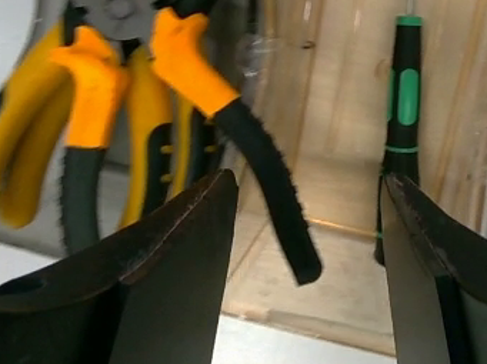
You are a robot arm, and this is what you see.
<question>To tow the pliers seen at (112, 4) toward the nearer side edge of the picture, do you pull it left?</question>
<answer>yes</answer>
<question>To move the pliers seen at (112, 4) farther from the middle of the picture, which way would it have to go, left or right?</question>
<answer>left</answer>
